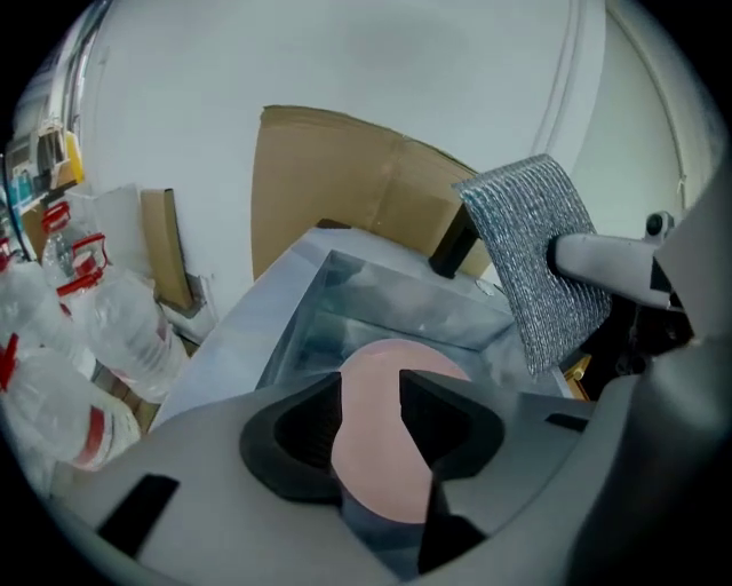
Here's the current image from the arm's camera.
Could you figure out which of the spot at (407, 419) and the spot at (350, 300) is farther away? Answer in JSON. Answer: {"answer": "spot at (350, 300)"}
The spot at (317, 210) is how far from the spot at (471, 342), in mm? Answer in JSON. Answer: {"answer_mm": 446}
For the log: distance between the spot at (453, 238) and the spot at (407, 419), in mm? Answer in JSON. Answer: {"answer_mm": 276}
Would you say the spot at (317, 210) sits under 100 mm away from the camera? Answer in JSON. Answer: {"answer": false}
